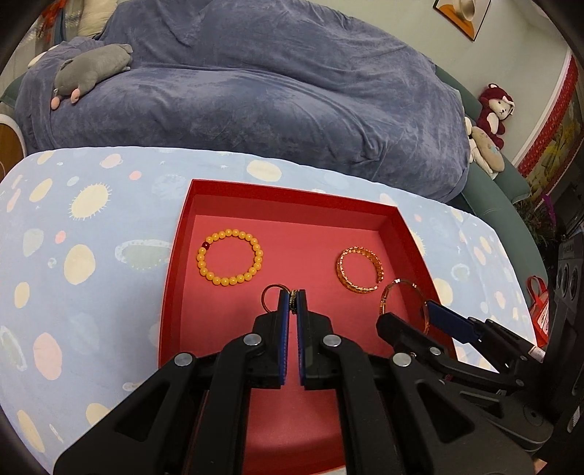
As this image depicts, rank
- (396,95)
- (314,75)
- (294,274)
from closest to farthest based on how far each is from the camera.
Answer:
(294,274), (314,75), (396,95)

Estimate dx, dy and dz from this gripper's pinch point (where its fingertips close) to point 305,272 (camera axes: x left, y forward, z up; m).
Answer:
(-0.013, 0.095, 0.000)

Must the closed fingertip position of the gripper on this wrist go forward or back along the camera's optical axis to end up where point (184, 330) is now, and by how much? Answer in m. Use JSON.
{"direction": "forward", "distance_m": 0.026}

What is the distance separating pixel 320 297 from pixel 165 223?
7.08 inches

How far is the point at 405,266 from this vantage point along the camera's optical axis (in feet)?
0.784

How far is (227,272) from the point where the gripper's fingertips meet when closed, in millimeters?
92

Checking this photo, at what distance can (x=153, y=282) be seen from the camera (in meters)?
0.173

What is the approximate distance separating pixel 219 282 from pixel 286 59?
1049 millimetres

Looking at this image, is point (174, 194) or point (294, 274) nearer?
point (294, 274)

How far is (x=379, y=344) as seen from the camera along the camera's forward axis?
0.640ft

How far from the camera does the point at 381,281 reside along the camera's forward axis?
0.804 feet

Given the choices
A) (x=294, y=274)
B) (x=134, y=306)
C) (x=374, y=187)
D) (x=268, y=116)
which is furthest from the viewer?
(x=268, y=116)

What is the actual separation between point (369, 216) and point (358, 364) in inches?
9.01

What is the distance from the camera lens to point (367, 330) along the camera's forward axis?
202mm

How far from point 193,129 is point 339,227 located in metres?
0.590

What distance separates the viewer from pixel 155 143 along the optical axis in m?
0.599

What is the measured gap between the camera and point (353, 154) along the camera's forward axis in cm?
76.7

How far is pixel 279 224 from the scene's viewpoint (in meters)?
0.252

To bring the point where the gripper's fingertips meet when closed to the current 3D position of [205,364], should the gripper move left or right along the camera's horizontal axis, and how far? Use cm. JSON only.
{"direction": "left", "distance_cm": 3.2}

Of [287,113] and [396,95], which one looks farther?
[396,95]

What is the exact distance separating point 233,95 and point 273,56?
1.369 feet

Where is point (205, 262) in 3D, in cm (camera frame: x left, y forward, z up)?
(8.0, 19.6, -2.3)

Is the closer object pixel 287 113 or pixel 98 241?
pixel 98 241

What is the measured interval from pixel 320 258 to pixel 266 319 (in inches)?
6.03

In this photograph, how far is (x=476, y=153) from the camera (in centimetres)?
119.3

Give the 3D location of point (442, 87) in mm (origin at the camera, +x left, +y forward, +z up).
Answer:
(-905, 901, 907)

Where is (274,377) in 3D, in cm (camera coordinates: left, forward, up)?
(0.6, 6.6, -4.8)
